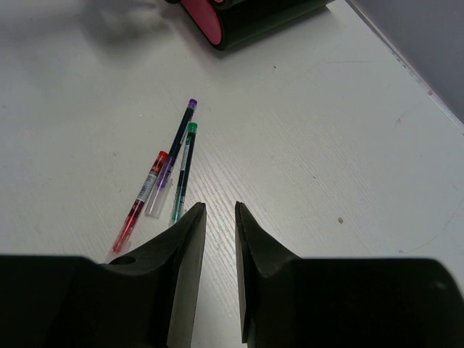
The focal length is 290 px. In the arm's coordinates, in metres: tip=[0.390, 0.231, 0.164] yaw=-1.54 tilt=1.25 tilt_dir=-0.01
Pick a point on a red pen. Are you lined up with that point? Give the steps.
Red pen: pixel (121, 244)
Spot straight below the gripper: (207, 246)
Gap right in the picture ≈ -0.084 m
Gap up in the picture ≈ 0.000 m
Picture right, in the arm's axes = (cos(yaw), sin(yaw)) = (cos(-1.54), sin(-1.54)) = (0.031, -1.000)
Picture up, in the arm's axes = (-sin(yaw), cos(yaw)) = (1.000, 0.031)
Move = gap right * picture right + gap up * picture up = -0.084 * (0.031, -1.000) + 0.000 * (1.000, 0.031) = (-0.003, 0.084) m
Goal = tip + move = (0.390, 0.231) + (-0.003, 0.084) = (0.387, 0.315) m
Length of the move = sqrt((-0.003)^2 + 0.084^2) = 0.084 m
Lined up (within 0.02 m)? 0.084 >= 0.02, so no
